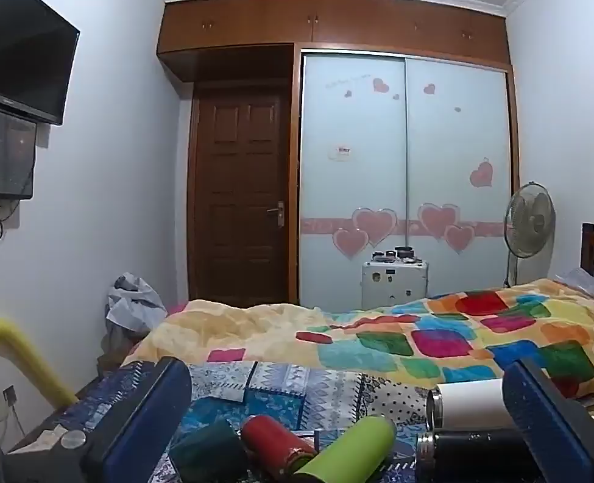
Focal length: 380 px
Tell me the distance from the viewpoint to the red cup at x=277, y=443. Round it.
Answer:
That's 40 cm.
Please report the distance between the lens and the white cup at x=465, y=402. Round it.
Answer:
That's 44 cm.
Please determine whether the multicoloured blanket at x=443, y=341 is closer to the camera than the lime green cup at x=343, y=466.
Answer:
No.
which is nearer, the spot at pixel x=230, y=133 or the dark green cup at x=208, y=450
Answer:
The dark green cup at x=208, y=450, by the look of it.
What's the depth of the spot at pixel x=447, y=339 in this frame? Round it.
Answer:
It's roughly 96 cm from the lens.
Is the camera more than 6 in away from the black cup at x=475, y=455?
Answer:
Yes.
